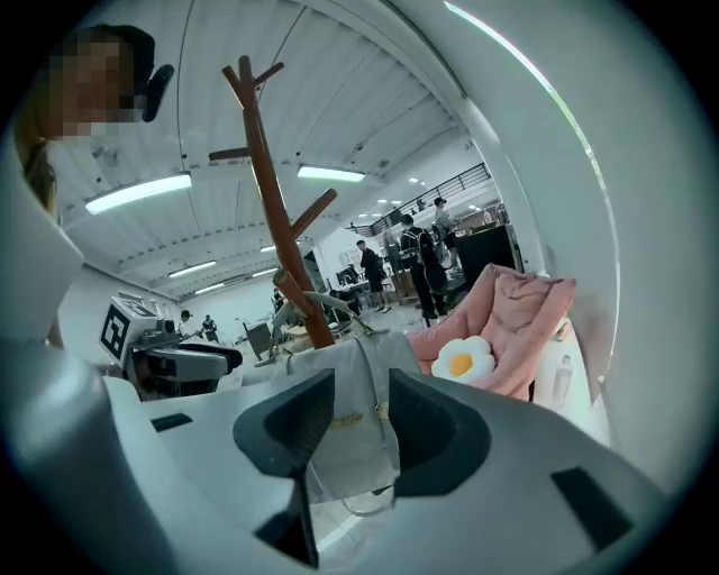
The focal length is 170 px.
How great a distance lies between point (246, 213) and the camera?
2724 mm

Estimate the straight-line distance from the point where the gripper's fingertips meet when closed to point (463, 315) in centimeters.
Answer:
96.0

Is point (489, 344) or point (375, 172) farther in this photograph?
point (375, 172)

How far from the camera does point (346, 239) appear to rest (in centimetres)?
466.3

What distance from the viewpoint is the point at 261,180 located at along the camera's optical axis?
205 mm

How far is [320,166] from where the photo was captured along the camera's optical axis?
1.948 metres

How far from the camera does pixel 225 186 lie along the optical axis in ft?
5.961

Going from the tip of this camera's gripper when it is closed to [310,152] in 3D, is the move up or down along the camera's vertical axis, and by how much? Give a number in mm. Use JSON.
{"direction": "up", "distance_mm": 1931}

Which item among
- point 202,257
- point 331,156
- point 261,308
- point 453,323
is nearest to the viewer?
point 453,323

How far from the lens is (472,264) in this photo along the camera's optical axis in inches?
44.99

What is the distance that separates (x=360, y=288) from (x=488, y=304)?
373.9 centimetres

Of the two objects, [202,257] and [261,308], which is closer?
[202,257]

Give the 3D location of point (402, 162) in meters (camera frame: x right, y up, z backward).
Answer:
(0.872, 2.490, -2.882)

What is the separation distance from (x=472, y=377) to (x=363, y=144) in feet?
9.869

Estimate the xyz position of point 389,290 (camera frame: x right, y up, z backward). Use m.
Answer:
(0.721, -0.081, -3.995)

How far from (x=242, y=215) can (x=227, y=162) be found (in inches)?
54.35

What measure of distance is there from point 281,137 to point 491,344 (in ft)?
8.796

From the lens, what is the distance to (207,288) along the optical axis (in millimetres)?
3930

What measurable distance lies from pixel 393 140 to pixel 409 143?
0.361 metres

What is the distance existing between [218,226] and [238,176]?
1531 millimetres

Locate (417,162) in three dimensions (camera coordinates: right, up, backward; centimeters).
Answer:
(110.7, 237.0, -270.2)

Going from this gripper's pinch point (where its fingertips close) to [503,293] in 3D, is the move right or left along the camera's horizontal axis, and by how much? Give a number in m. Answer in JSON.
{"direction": "right", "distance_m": 0.657}

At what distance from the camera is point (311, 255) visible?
15.267 feet

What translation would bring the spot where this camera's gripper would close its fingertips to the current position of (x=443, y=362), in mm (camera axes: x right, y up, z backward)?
(446, -340, -683)

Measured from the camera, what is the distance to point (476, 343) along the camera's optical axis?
2.313 feet

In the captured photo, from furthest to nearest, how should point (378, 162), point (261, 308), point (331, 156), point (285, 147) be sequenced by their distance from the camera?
point (261, 308) → point (378, 162) → point (331, 156) → point (285, 147)

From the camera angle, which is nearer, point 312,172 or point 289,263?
point 289,263
